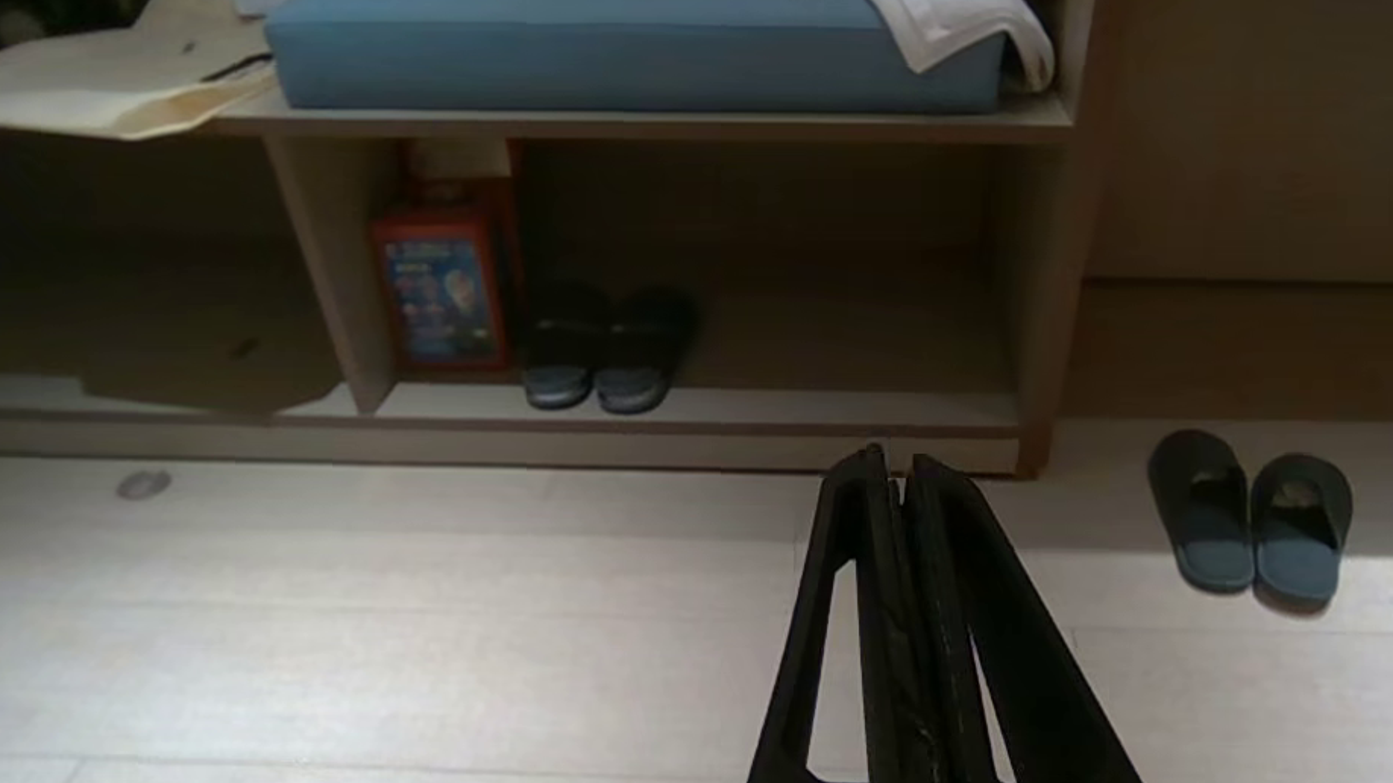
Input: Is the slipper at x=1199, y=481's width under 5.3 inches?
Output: Yes
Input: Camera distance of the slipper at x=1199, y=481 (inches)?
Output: 45.4 inches
